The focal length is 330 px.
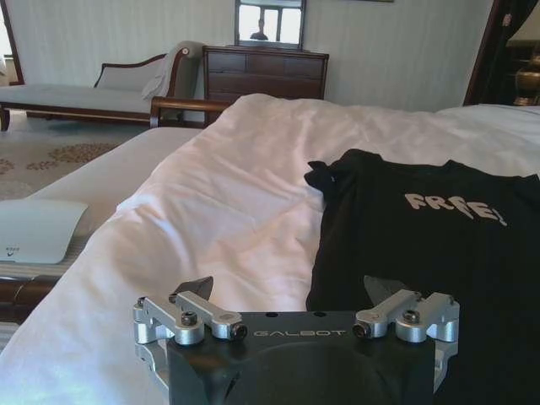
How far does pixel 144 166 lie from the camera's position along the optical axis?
1.172 meters

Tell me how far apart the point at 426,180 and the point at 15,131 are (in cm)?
369.6

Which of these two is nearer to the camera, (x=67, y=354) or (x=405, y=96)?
(x=67, y=354)

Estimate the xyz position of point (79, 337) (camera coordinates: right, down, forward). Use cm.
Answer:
(-13.9, 9.4, 23.8)

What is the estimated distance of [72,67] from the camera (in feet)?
11.579

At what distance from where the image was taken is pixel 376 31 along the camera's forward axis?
3.309m

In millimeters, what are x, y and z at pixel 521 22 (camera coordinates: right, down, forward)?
(2274, -1674, 3008)

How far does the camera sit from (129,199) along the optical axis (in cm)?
48.5

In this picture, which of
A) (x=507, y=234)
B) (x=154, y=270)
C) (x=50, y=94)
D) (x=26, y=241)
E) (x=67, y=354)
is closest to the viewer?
(x=67, y=354)

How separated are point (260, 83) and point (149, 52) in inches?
51.35

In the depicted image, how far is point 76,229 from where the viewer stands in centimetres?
68.0

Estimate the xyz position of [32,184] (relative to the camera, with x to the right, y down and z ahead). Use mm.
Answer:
(-1483, -138, 2046)

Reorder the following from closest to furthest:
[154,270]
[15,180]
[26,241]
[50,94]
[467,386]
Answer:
[467,386] < [154,270] < [26,241] < [15,180] < [50,94]

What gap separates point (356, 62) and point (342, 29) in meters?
0.350

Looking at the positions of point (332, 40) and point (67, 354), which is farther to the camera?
point (332, 40)

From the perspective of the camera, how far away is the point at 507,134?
113.1cm

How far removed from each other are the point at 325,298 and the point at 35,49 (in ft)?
14.409

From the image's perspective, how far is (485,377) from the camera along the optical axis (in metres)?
0.268

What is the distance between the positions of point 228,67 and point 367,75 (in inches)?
57.87

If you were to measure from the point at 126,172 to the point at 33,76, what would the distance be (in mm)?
3509

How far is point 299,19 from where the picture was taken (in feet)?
10.713

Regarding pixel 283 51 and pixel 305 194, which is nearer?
pixel 305 194

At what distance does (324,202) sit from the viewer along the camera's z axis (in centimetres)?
52.1
